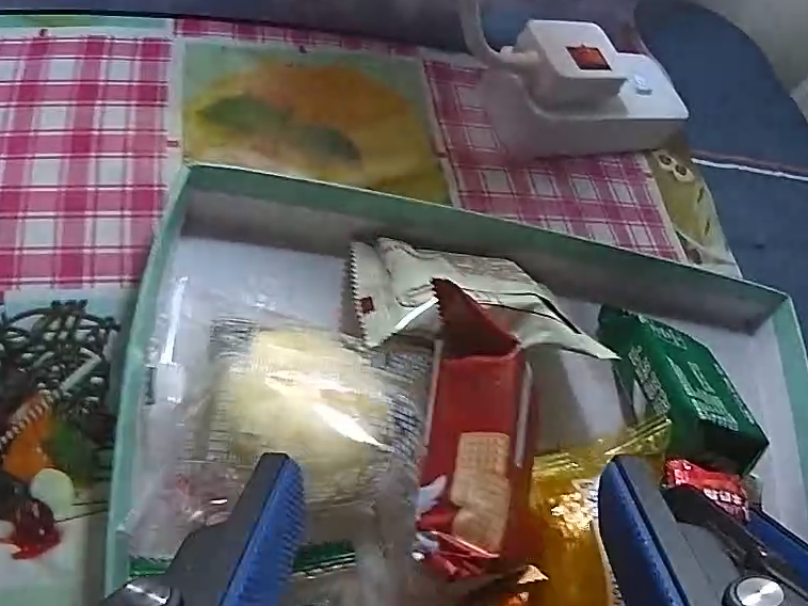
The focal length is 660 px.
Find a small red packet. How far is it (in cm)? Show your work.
Location: (481, 432)
Edges: (470, 577), (484, 310)
Size in the image = √((484 - 470)² + (577 - 310)²) = 267 px
Actual size ≈ 7.7 cm
Depth = focal length × actual size / size in the image = 660 × 7.7 / 267 = 19.0 cm
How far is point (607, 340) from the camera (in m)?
0.278
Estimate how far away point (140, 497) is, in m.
0.168
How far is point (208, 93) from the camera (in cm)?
25.6
